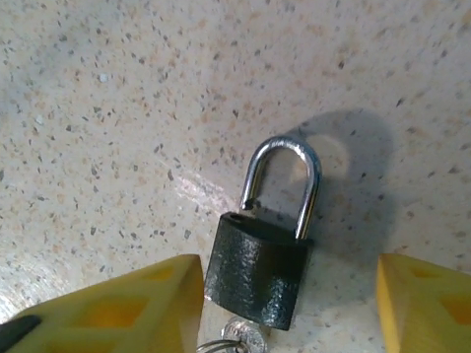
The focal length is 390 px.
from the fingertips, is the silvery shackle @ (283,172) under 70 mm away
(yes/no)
Yes.

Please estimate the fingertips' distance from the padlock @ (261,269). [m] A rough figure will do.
The padlock @ (261,269) is 0.02 m away.

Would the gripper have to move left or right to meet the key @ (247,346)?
Should be left.

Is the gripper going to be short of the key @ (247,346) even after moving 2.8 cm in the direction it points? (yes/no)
No.

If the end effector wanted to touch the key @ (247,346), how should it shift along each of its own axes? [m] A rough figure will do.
The gripper should go 0.01 m left, 0.05 m down and 0.02 m forward.

